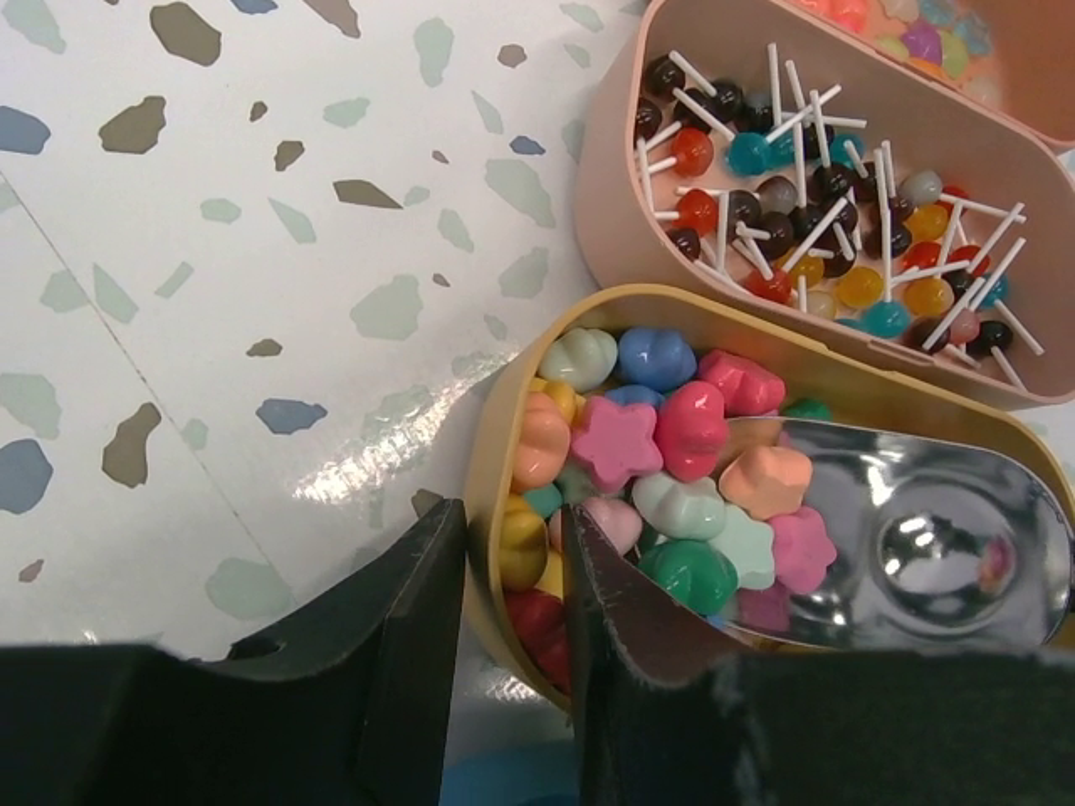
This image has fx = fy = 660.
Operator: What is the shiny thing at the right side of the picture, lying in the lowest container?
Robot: It is a shiny, rounded silver metal piece that looks like a scoop or a lid.
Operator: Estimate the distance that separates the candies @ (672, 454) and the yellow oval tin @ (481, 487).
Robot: 0.049 metres.
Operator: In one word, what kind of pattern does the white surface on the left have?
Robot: Terrazzo
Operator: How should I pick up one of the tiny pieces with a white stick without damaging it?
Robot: Pinch it gently by the round ball or the stick and lift slowly, so the thin stick doesn't bend or snag on its neighbours.
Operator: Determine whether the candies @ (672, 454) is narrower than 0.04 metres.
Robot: Yes.
